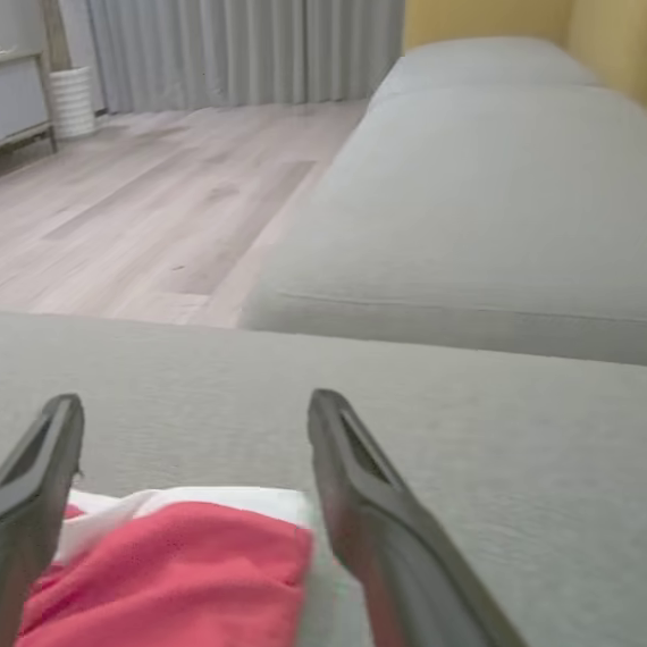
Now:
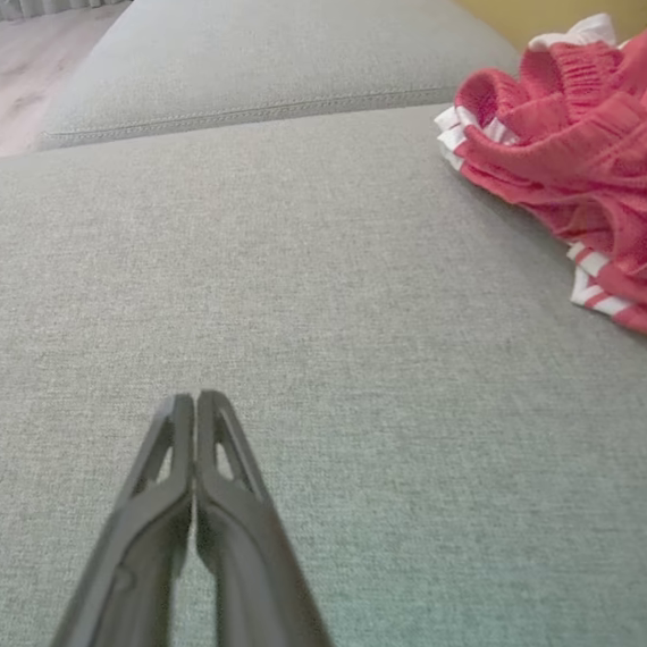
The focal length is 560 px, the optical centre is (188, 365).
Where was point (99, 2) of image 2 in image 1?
[303, 99]
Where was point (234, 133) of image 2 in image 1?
[526, 392]
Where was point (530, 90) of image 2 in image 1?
out of view
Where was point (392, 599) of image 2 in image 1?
out of view
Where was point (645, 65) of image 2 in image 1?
out of view
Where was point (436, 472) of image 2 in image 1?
out of view
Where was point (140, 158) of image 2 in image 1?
[411, 410]
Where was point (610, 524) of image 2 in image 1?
out of view
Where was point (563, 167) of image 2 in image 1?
out of view
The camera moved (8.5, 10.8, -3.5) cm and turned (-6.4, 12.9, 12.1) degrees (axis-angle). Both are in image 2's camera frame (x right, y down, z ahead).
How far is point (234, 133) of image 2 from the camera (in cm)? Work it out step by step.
In image 1: (526, 392)
Lens distortion: small
Without the rotation = (526, 392) rotated by (6.4, -12.9, -12.1) degrees = (367, 278)
Disparity in y = 278 - 133 = 145 px
Pixels from centre = 278 - 365 = -87 px
Depth = (focal length × move down - pixels from centre × move ahead) / disparity = (560 × 10.8 - (-87) × (-3.5)) / 145 = (6048 - 304.5) / 145 = 5743.5 / 145 = 39.6 cm
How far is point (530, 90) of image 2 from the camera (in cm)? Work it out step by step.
In image 1: out of view, so can't triangulate
Depth by eye ≈ 25.1 cm
